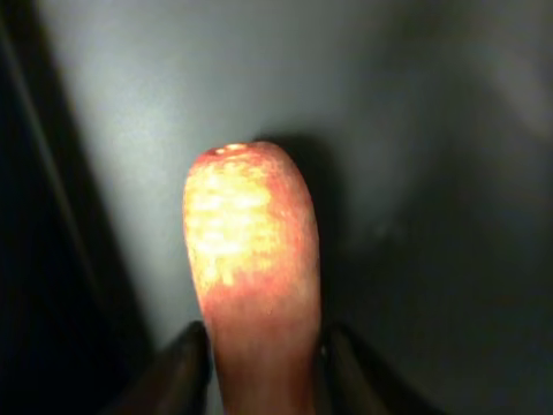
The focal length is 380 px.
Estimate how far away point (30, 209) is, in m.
0.093
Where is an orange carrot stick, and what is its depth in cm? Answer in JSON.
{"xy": [249, 211], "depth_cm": 7.4}
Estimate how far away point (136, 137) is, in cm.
9.6
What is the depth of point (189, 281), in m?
0.104
